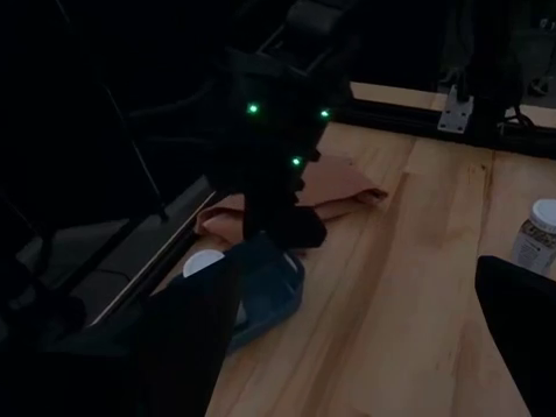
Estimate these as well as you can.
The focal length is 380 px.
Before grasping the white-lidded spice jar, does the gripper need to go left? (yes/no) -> No
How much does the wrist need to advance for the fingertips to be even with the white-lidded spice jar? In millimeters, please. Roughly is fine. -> 288
